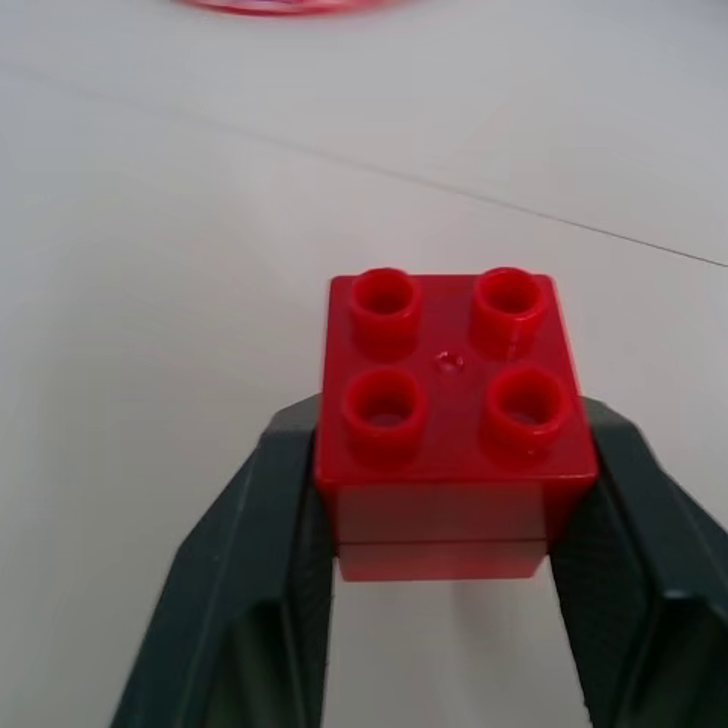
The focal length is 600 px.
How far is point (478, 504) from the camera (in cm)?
7.0
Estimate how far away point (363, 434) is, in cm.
6.5
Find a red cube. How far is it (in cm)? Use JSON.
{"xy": [452, 411], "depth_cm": 7.1}
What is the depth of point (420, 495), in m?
0.068
